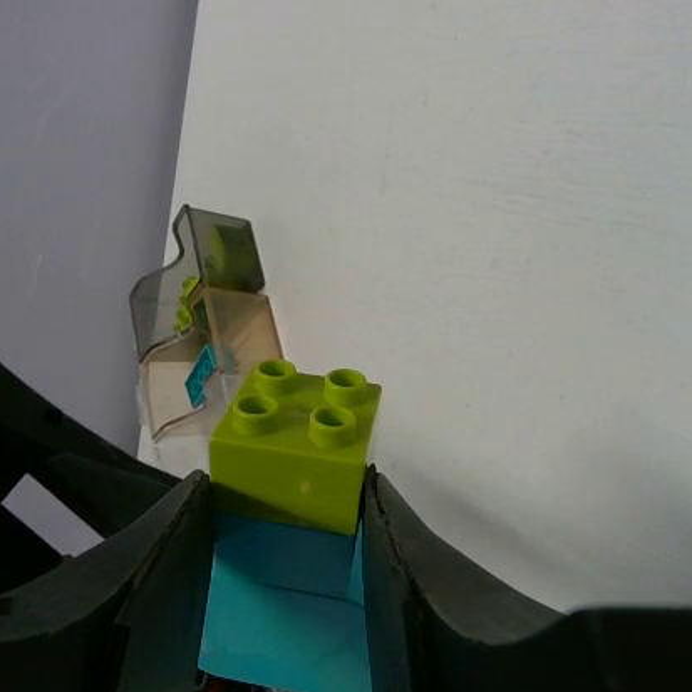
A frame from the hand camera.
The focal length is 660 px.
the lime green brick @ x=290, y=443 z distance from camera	13.2 cm.
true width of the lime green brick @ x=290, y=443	3.2 cm.
